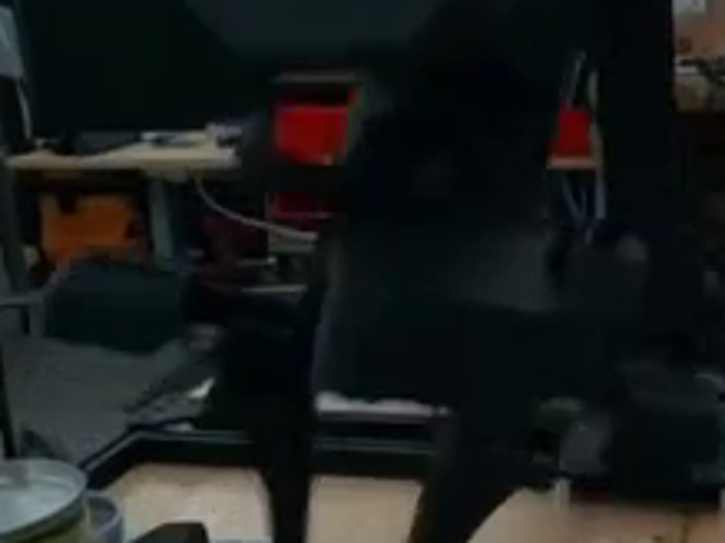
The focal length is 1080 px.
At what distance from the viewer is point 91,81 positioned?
3829 mm

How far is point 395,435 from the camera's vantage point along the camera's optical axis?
755 mm

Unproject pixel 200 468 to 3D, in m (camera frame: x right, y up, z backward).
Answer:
(-0.112, -0.139, -0.764)

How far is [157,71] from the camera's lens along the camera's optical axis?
379.4 centimetres

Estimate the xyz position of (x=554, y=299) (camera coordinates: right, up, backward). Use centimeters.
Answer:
(4.4, -0.6, -24.0)

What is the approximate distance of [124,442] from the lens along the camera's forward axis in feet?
2.588

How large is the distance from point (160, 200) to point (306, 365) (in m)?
3.326

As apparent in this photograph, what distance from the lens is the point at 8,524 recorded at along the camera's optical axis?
367 mm

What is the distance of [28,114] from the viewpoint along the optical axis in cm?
377.4

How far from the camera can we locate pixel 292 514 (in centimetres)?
30.5

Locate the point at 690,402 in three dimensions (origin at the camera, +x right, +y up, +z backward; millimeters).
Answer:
(92, -36, -291)

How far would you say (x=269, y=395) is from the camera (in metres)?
0.284

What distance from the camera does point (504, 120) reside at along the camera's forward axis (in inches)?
10.77
